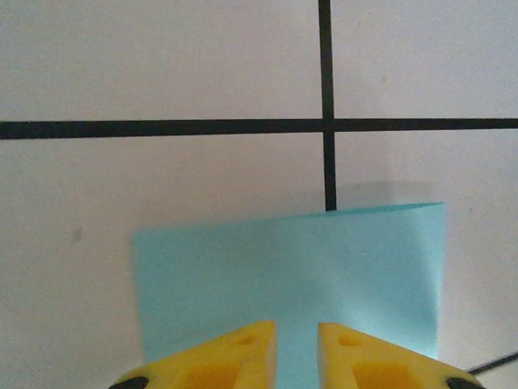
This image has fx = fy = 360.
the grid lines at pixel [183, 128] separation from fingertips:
6.2 centimeters
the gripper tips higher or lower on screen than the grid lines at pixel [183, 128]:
lower
